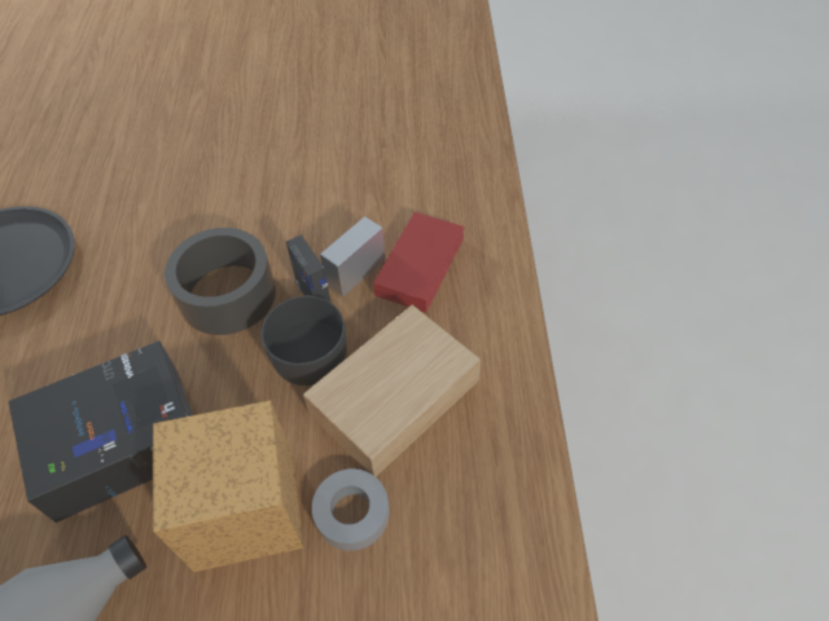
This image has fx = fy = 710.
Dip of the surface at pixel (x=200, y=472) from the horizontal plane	0 degrees
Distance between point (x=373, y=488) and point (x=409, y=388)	3 inches
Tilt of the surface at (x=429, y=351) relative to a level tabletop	0 degrees
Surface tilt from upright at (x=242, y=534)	0 degrees
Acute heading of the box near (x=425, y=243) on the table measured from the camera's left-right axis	67 degrees
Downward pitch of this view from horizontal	55 degrees
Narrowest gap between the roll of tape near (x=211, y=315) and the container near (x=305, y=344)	1 inch
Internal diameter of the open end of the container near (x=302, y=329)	3 inches
